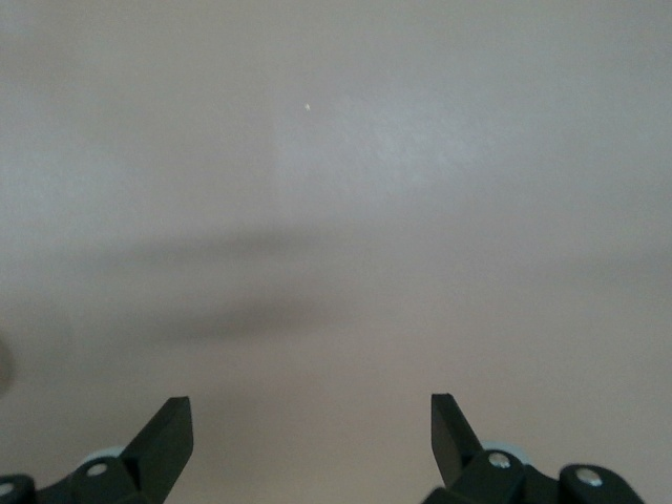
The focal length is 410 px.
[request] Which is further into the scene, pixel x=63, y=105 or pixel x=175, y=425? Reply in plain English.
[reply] For pixel x=63, y=105 versus pixel x=175, y=425, the deeper object is pixel x=63, y=105.
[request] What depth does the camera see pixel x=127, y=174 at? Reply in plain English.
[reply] The scene depth at pixel x=127, y=174 is 481 millimeters.
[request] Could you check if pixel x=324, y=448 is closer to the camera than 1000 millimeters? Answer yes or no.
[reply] Yes.
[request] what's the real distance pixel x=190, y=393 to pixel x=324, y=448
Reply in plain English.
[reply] distance from pixel x=190, y=393 to pixel x=324, y=448 is roughly 192 millimeters
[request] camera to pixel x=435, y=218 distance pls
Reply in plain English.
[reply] Pixel x=435, y=218 appears at a camera distance of 491 millimeters.
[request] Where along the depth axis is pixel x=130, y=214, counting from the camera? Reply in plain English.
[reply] The z-distance from the camera to pixel x=130, y=214 is 488 millimeters.
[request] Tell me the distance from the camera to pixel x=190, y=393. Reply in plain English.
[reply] The distance between the camera and pixel x=190, y=393 comes out to 525 millimeters.
